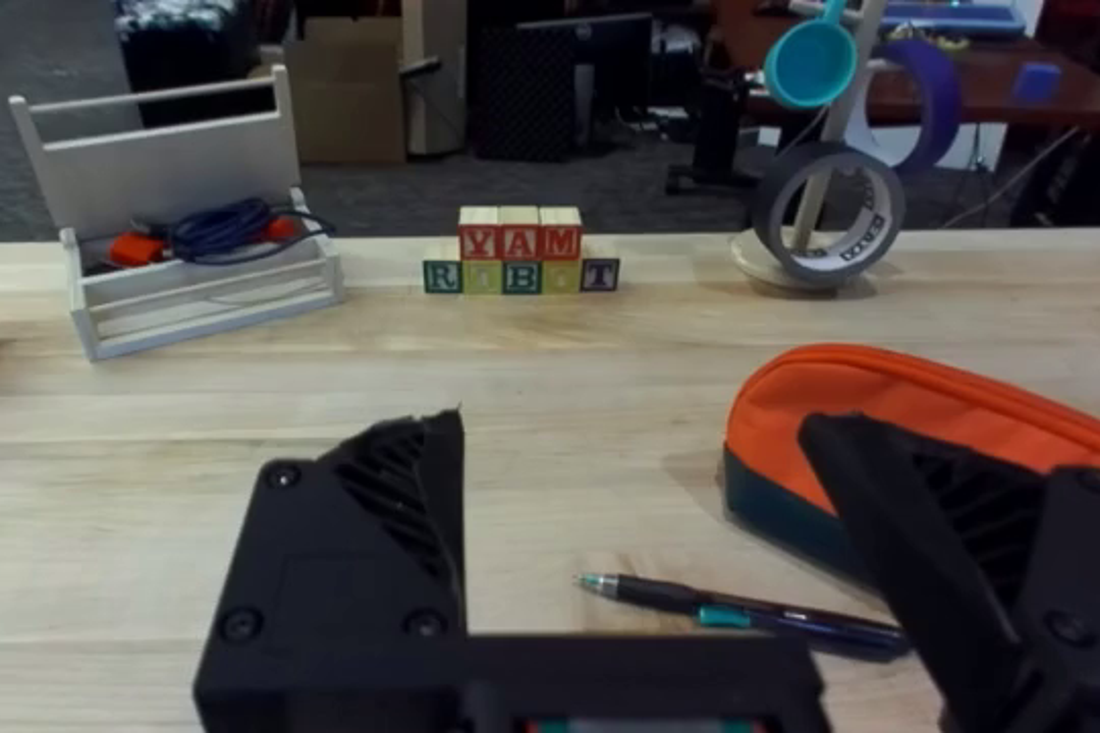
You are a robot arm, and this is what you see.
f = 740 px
Looking at the tape roll near (823, 265), how wide is it? -> ~10.2 centimeters
In the actual world, the black pen near (854, 638) is how far from the bag near (954, 406)? -> ~10.9 centimeters
What's the depth of the tape roll near (823, 265) in this frame? -> ~55.5 centimeters
